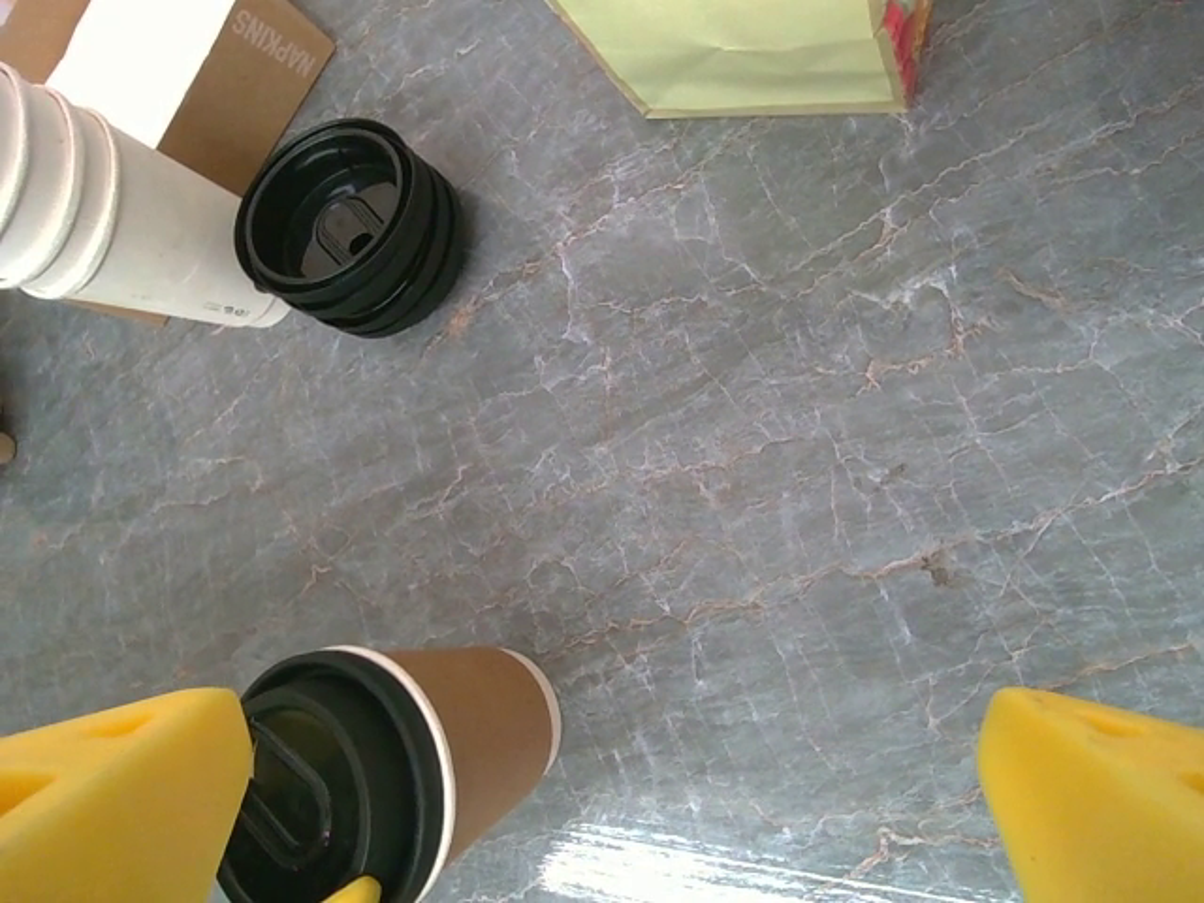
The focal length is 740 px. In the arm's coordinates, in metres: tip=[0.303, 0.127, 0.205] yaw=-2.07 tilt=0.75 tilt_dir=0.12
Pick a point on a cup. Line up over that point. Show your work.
Cup: at (390, 753)
Spot straight below the gripper: (865, 608)
Error right in the picture ≈ -0.121 m
Error up in the picture ≈ -0.040 m
Picture right, in the arm's axes = (cos(yaw), sin(yaw)) = (cos(-2.07), sin(-2.07)) = (-0.479, -0.878)
Picture up, in the arm's axes = (-sin(yaw), cos(yaw)) = (0.878, -0.479)
Move = error right · picture right + error up · picture up = -0.121 · (-0.479, -0.878) + (-0.040) · (0.878, -0.479) = (0.023, 0.125) m
New position = tip + move = (0.303, 0.127) + (0.023, 0.125) = (0.326, 0.252) m
Distance to move = √(0.023² + 0.125²) = 0.127 m
Already lined up (within 0.02 m)? 0.127 ≥ 0.02, so no
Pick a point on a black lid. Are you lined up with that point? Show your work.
Black lid: at (345, 794)
Spot straight below the gripper: (865, 608)
Error right in the picture ≈ -0.129 m
Error up in the picture ≈ -0.050 m
Picture right, in the arm's axes = (cos(yaw), sin(yaw)) = (cos(-2.07), sin(-2.07)) = (-0.479, -0.878)
Picture up, in the arm's axes = (-sin(yaw), cos(yaw)) = (0.878, -0.479)
Move = error right · picture right + error up · picture up = -0.129 · (-0.479, -0.878) + (-0.050) · (0.878, -0.479) = (0.018, 0.137) m
New position = tip + move = (0.303, 0.127) + (0.018, 0.137) = (0.321, 0.264) m
Distance to move = √(0.018² + 0.137²) = 0.138 m
Lined up (within 0.02 m)? 0.138 ≥ 0.02, so no
